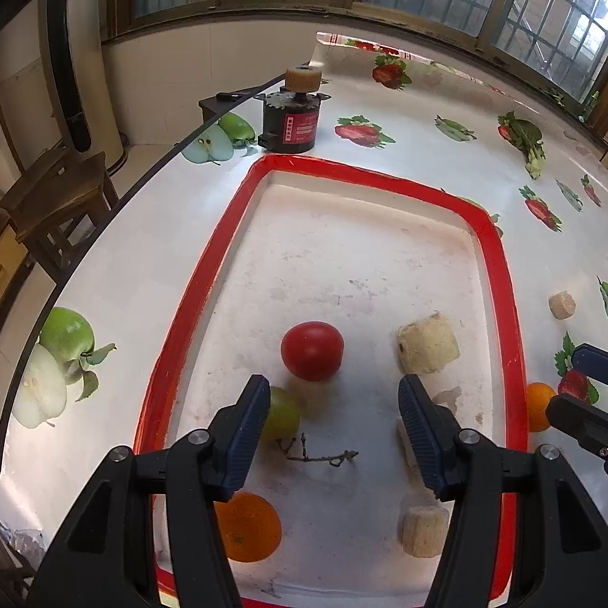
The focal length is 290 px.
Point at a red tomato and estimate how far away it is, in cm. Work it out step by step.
Position in the image: (313, 345)
Edges: (281, 345), (342, 355)
Apparent span = √((342 − 281)² + (355 − 345)²) = 62 px
Actual span ≈ 3.2 cm
Distance from the camera = focal length × actual span / apparent span = 290 × 3.2 / 62 = 15.0 cm
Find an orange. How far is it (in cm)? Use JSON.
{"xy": [539, 393], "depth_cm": 15.3}
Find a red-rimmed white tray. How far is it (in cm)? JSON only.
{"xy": [435, 252], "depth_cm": 22.4}
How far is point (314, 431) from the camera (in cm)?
14.6
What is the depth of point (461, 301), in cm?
20.5
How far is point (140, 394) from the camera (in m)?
0.136
